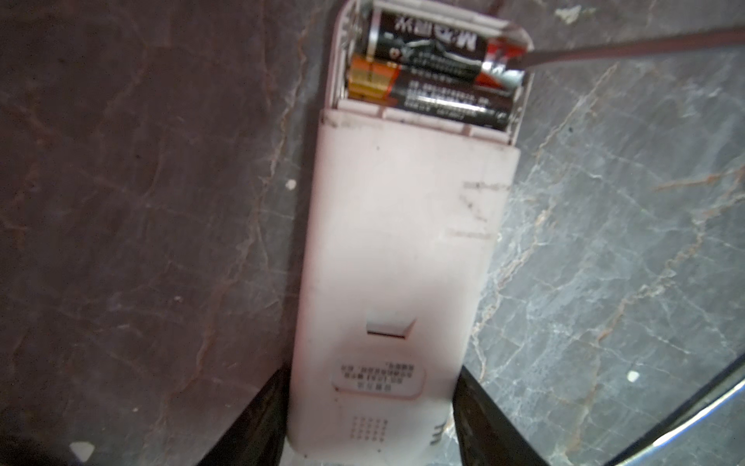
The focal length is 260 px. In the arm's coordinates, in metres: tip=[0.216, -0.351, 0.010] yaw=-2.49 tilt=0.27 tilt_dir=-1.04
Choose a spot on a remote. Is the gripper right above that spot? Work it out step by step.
Remote: pixel (402, 241)
Spot straight below the gripper: (367, 383)
Offset right in the picture ≈ 0.009 m
Offset up in the picture ≈ 0.052 m
Picture right, in the arm's axes = (cos(yaw), sin(yaw)) = (cos(-2.49), sin(-2.49)) = (-0.795, -0.606)
Picture up, in the arm's axes = (-sin(yaw), cos(yaw)) = (0.606, -0.795)
Move = offset right × picture right + offset up × picture up = 0.009 × (-0.795, -0.606) + 0.052 × (0.606, -0.795) = (0.024, -0.047) m
New position = tip + move = (0.216, -0.351) + (0.024, -0.047) = (0.240, -0.398) m
Distance to move = √(0.024² + (-0.047)²) = 0.053 m
Lined up (within 0.02 m)? 0.053 ≥ 0.02, so no
